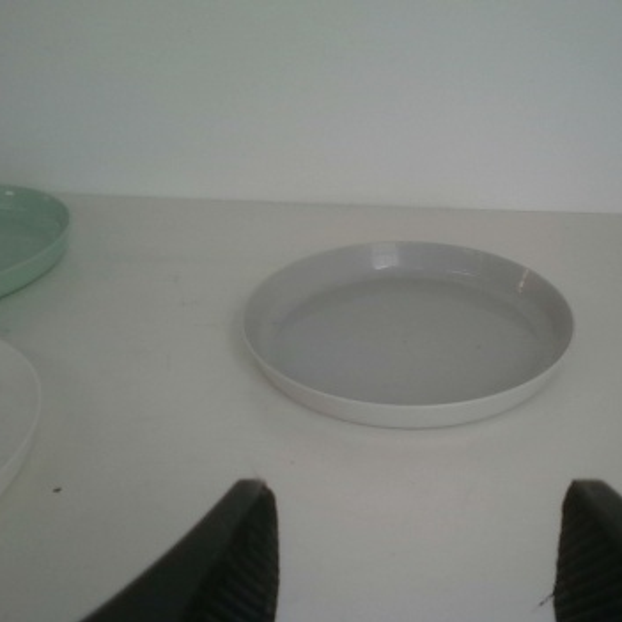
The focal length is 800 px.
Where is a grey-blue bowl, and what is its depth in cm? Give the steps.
Position in the image: (410, 332)
Opposite edges: (245, 334), (573, 334)
Span in pixels = 573 - 245 = 328 px
Real span ≈ 18.1 cm
Distance = focal length × real span / span in pixels = 800 × 18.1 / 328 = 44.1 cm
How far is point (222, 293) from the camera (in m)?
0.518
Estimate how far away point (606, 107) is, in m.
0.590
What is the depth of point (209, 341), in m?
0.466
